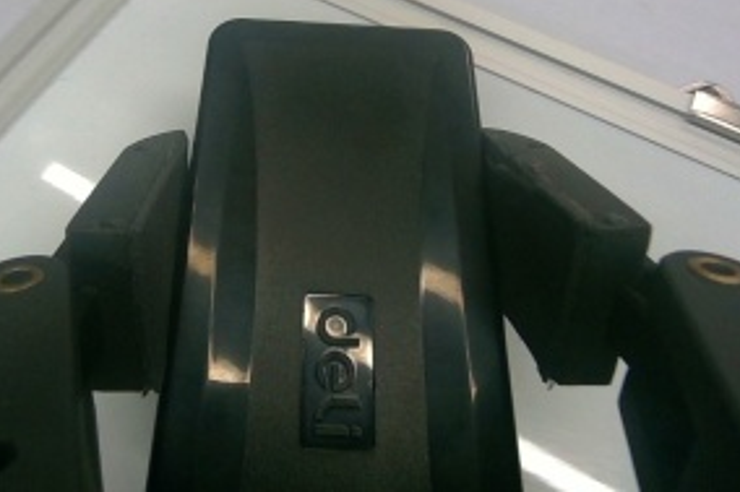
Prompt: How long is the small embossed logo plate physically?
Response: 1.9 centimeters

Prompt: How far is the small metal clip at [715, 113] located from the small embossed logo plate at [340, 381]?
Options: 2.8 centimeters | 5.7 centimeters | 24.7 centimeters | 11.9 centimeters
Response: 11.9 centimeters

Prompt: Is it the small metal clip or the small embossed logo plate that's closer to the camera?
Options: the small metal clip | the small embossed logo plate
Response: the small embossed logo plate

